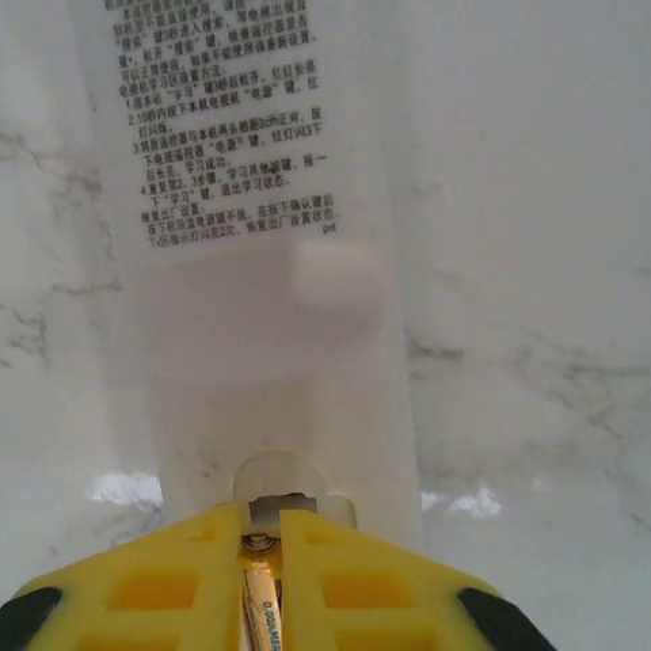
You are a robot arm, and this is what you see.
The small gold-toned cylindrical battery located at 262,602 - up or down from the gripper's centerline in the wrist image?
down
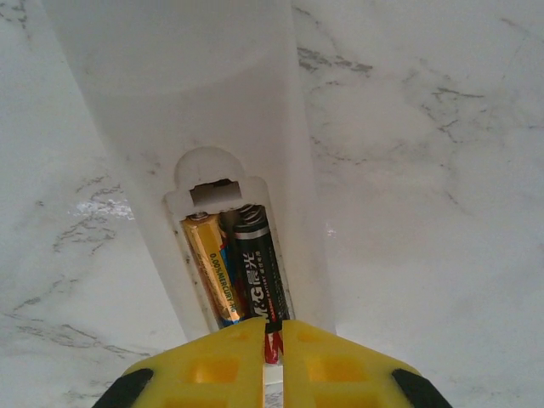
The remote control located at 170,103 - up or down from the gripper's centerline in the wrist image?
up
